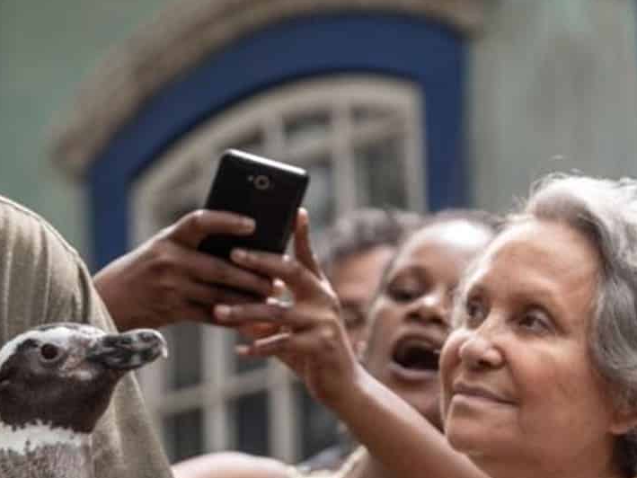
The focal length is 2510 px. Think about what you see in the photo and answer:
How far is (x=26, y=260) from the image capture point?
3.15 metres

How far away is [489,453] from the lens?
11.5 feet

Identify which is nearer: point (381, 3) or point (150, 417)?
point (150, 417)

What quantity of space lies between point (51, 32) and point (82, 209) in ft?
2.60

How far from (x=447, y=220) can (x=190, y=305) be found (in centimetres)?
87

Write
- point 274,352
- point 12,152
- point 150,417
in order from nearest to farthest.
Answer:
point 150,417 → point 274,352 → point 12,152

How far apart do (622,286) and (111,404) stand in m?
0.90

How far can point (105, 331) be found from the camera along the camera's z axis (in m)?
2.91

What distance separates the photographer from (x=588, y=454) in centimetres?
353

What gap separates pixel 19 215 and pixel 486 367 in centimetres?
73

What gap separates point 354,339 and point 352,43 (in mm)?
3640

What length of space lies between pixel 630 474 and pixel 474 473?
1.86 ft

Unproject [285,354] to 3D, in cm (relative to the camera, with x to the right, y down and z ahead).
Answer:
(-5, 19, 403)

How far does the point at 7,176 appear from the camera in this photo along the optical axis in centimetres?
997

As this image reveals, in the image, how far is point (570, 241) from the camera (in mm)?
3637

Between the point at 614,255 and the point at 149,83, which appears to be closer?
the point at 614,255

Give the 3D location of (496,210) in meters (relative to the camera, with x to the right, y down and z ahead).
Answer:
(0.55, -0.09, 7.84)

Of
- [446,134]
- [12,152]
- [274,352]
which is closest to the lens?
[274,352]

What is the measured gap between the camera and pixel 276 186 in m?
3.86

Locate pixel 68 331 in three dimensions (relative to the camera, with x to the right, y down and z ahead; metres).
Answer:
(-0.27, 0.10, 2.71)

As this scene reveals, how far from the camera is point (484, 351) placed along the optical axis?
11.6 feet

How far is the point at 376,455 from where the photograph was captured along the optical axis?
4100mm

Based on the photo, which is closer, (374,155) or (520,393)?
(520,393)
